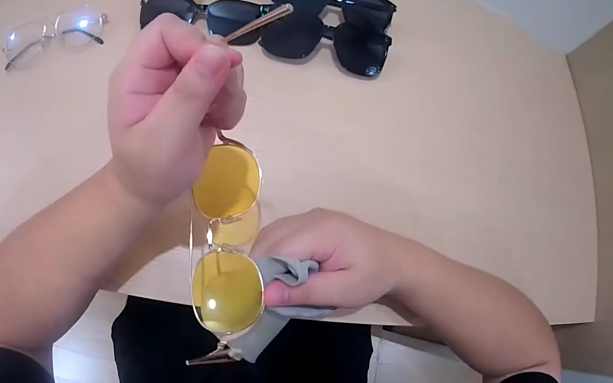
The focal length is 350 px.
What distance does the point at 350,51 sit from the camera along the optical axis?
0.36 m

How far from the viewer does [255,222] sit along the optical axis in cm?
31.3

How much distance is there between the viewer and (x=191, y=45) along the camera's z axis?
0.15 m

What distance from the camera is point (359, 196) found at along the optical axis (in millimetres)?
341

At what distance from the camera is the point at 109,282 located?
9.95 inches

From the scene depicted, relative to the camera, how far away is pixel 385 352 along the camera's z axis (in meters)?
1.09

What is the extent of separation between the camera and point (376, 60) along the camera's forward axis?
37.4 cm

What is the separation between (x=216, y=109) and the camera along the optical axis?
0.19m
